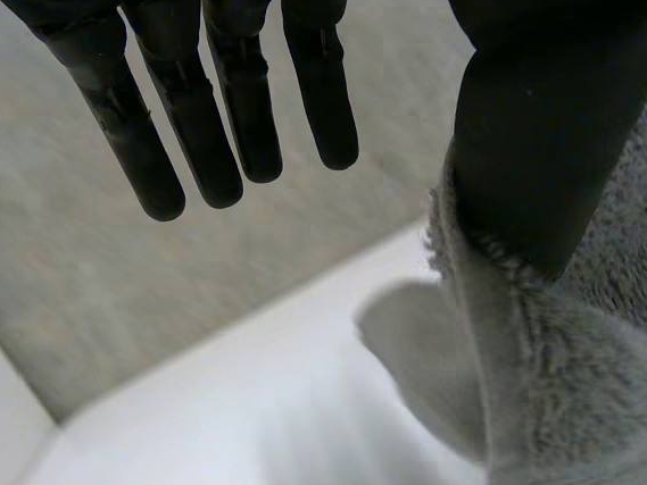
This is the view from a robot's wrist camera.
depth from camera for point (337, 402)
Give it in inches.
15.4 in
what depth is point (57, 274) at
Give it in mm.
594 mm
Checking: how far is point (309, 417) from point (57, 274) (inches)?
16.6 in
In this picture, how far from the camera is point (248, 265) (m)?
0.647 m
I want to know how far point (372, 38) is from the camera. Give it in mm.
637 mm
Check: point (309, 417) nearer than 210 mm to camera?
no
